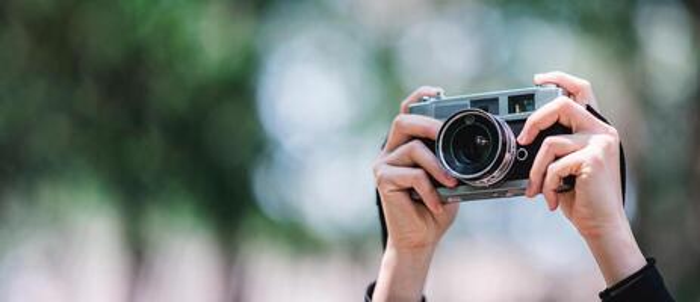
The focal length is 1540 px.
Query: For a 0.18 feet opening, is the camera located at (487,141) narrow enough?
Result: no
Query: For a 0.09 feet opening, is the lens barrel located at (476,147) narrow enough?
Result: no
Query: The lens barrel located at (476,147) is how far from the camera? Reply in plain English.
Result: About 4.1 feet from the camera.
